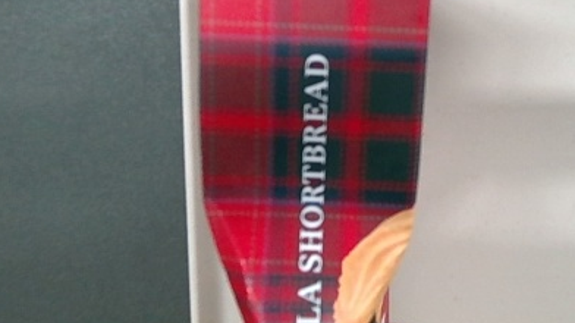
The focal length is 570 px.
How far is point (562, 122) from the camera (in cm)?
22.0
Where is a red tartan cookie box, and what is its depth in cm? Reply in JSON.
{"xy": [314, 9], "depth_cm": 9.9}
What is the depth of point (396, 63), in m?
0.102
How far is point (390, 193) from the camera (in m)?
0.105
